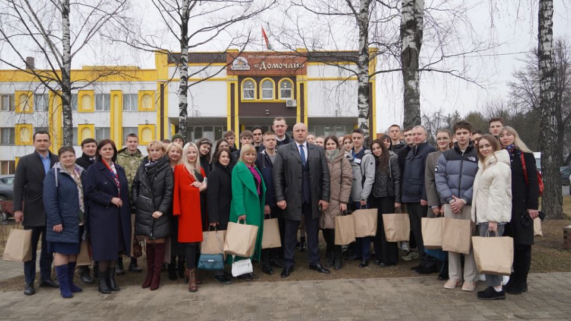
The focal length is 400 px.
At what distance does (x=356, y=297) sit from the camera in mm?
4973

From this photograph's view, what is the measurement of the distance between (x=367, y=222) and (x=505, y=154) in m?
2.34

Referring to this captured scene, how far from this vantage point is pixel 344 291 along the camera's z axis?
521 cm

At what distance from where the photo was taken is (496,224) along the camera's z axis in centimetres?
475

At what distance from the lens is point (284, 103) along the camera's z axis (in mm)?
33156

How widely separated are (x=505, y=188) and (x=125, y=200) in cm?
503

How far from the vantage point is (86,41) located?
1073 cm

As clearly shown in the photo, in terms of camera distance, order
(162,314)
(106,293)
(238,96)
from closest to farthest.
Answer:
(162,314) < (106,293) < (238,96)

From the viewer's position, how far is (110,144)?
575 centimetres

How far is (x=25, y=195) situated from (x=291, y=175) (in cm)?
380

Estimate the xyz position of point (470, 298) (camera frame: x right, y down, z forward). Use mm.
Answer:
(2256, 1684, 4879)

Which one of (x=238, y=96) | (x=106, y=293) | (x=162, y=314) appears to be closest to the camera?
(x=162, y=314)

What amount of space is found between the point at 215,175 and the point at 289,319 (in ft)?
7.80

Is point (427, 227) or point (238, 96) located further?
point (238, 96)

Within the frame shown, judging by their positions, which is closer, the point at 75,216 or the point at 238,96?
the point at 75,216

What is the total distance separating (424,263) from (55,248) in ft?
17.3

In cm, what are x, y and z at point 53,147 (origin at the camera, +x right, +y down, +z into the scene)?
(-1880, -108, 3244)

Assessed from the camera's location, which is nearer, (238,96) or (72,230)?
(72,230)

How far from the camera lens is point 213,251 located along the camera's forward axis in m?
5.63

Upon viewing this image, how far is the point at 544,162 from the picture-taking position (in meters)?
9.76

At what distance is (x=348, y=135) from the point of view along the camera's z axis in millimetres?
7000

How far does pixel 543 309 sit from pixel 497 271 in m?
0.59

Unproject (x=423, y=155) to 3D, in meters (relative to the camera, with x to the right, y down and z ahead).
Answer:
(2.11, -0.08, 6.14)
